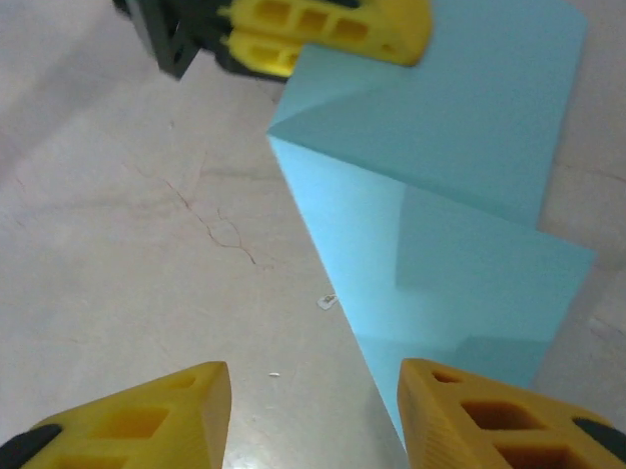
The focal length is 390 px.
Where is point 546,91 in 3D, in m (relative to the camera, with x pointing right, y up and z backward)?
(0.087, 0.053, -0.146)

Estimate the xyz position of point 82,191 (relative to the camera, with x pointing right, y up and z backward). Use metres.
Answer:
(-0.133, 0.025, -0.224)

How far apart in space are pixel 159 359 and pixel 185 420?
0.379ft

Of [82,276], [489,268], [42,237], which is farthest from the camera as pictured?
[42,237]

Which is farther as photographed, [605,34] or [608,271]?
[605,34]

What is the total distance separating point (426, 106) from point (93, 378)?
0.593 ft

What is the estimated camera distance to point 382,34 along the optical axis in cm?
11.3

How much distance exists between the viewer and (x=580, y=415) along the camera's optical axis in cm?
6.4

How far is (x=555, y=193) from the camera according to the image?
14.1 cm

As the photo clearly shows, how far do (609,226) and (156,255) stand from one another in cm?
18.5

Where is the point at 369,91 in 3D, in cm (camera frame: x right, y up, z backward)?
(1.7, 4.3, -11.9)

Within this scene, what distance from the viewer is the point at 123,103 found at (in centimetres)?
23.9

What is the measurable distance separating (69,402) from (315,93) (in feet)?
0.575

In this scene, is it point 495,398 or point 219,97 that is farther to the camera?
point 219,97

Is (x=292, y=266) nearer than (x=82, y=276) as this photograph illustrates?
Yes

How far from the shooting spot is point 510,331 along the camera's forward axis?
0.349ft

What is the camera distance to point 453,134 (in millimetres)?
126

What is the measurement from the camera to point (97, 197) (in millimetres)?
217

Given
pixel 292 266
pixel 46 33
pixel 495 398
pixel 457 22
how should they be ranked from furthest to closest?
1. pixel 46 33
2. pixel 292 266
3. pixel 457 22
4. pixel 495 398

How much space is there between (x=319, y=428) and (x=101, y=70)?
0.259 metres

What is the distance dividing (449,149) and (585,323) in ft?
0.230

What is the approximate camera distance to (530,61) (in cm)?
14.6

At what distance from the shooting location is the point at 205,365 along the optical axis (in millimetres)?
87
